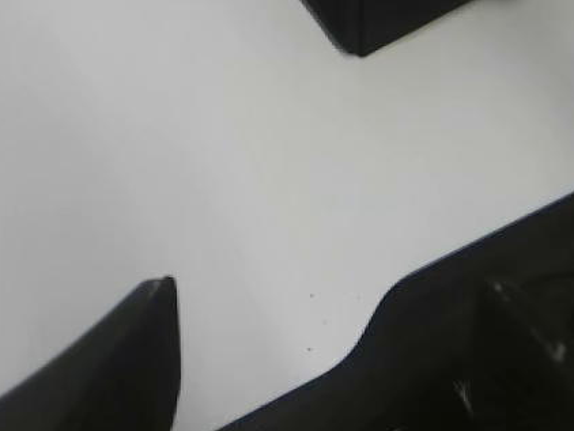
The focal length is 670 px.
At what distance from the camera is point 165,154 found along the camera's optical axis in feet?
1.094

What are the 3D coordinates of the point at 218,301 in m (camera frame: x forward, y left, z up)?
(0.314, 0.031, -0.039)

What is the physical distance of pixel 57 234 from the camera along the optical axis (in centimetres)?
32.1

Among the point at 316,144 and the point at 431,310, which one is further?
the point at 431,310

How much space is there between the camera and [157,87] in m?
0.344

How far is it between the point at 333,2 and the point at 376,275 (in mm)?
141

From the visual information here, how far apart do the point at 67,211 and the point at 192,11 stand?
4.93 inches

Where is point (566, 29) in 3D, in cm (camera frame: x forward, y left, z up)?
(37.1, -16.0, 10.6)

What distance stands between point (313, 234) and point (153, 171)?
84 millimetres

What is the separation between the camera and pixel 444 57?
1.176 ft

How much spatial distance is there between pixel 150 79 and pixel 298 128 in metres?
0.081

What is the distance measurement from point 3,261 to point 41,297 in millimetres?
25

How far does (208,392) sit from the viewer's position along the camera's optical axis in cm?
30.4

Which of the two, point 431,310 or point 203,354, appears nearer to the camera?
point 203,354

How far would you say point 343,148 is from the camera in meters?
0.337

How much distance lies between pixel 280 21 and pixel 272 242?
0.409 feet

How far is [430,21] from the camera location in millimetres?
369

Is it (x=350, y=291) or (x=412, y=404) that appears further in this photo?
(x=412, y=404)

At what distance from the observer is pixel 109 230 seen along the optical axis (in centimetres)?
32.2

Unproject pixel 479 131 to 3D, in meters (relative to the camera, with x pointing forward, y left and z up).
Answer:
(0.342, -0.100, 0.044)

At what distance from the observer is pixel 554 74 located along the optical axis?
1.184 ft
